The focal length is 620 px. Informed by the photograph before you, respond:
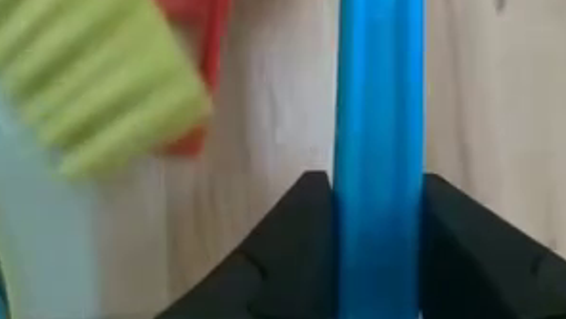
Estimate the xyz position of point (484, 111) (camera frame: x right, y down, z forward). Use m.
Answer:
(0.056, -0.013, 0.170)

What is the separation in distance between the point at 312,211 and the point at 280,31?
0.264ft

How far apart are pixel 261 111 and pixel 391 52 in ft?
0.22

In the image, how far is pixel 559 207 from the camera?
0.18 metres

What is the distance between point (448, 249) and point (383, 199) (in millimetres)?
14

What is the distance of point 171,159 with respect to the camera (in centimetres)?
15.1

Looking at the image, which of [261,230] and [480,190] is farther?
[480,190]

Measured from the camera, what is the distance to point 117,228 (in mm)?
147

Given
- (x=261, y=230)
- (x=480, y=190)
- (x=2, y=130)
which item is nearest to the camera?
(x=261, y=230)

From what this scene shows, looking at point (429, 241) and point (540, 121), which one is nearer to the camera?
point (429, 241)

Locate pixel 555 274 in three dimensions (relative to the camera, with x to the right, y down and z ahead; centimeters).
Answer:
(3.1, 1.3, 7.0)

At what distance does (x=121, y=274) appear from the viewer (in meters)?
0.15

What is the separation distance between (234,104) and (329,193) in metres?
0.07

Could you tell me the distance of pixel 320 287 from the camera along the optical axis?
7.0cm

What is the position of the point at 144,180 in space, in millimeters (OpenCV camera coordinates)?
(-32, 5, 149)

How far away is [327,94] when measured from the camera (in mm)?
160

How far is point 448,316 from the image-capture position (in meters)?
0.08

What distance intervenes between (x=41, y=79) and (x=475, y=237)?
8.8 cm

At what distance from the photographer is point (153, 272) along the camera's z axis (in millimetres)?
150

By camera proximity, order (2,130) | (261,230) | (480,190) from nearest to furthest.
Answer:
(261,230) < (2,130) < (480,190)

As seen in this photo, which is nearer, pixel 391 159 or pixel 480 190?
pixel 391 159

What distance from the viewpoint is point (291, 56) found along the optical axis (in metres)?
0.16

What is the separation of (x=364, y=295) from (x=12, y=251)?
2.85 inches
